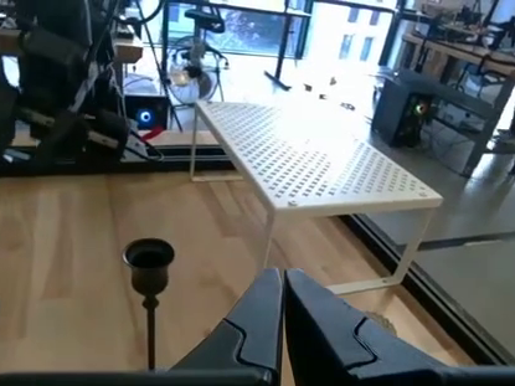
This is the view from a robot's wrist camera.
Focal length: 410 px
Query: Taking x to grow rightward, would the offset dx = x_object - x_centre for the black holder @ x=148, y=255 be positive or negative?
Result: Negative
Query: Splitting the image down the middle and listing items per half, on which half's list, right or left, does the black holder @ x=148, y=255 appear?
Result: Left
